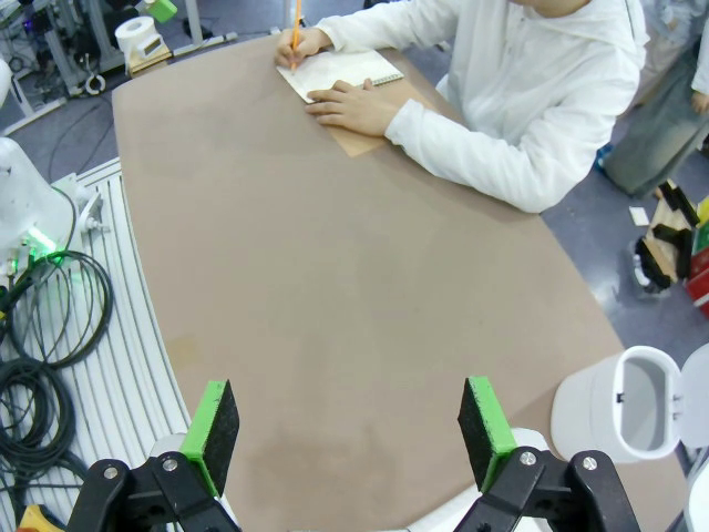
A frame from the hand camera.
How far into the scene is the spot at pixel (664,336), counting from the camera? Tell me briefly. 158.6 centimetres.
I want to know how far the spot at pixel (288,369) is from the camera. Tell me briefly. 47.6 centimetres.
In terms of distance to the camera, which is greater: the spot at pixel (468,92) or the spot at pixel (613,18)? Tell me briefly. The spot at pixel (468,92) is further away.
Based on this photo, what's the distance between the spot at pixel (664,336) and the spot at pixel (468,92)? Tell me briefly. About 173.7 centimetres, straight-line.
